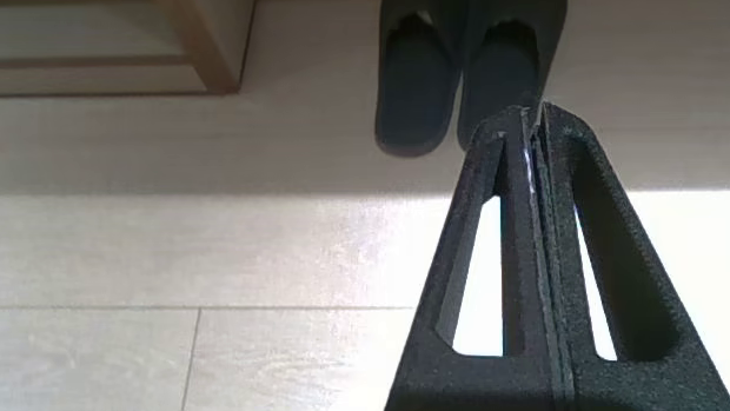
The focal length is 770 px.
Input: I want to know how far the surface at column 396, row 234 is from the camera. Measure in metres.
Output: Approximately 0.786 metres.
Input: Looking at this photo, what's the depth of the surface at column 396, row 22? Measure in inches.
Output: Approximately 33.1 inches.
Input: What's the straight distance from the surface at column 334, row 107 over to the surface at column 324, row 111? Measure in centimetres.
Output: Approximately 1.2 centimetres.
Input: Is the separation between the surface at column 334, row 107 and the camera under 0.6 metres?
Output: No.
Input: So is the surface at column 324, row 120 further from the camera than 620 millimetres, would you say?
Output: Yes.
